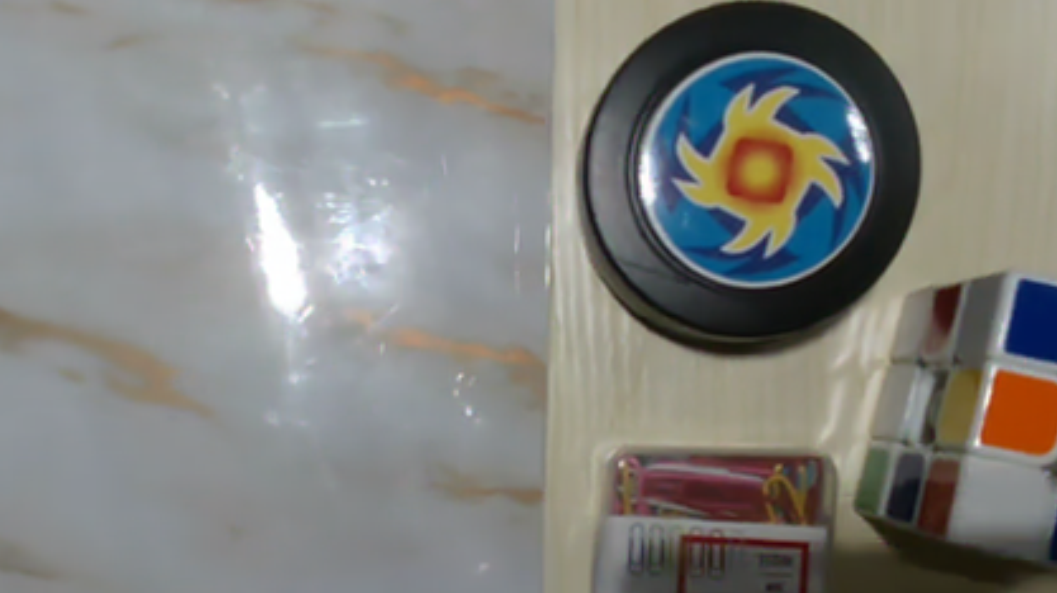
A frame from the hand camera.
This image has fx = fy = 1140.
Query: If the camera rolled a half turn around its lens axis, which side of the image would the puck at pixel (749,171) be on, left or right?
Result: left
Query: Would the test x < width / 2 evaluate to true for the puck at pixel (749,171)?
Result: no
